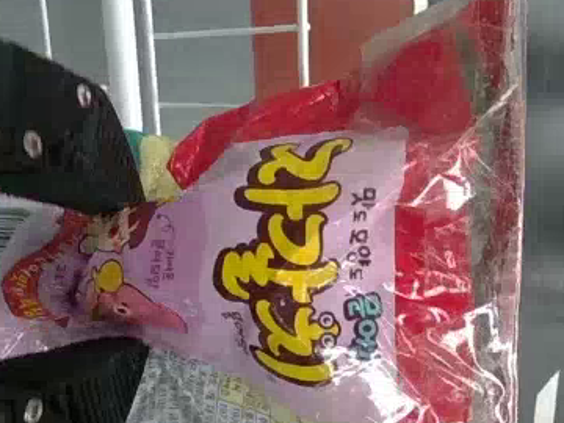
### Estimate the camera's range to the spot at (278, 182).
roughly 14.8 cm

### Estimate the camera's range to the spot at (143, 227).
roughly 16.4 cm

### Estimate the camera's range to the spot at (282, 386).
roughly 14.9 cm

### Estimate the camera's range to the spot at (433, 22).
roughly 15.6 cm

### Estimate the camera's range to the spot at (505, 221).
roughly 14.2 cm

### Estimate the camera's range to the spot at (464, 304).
roughly 14.1 cm

